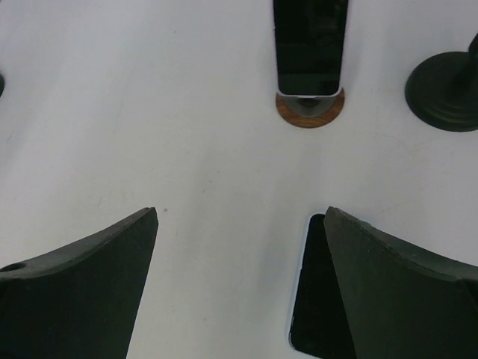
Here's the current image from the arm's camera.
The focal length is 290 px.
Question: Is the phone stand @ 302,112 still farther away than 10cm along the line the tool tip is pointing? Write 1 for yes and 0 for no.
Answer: 1

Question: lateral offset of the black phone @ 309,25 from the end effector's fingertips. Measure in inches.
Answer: Something like 2.6in to the right.

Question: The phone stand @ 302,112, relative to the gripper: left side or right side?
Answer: It's right for the phone stand @ 302,112.

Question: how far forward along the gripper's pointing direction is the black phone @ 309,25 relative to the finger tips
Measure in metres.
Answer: 0.213m along the approach axis.

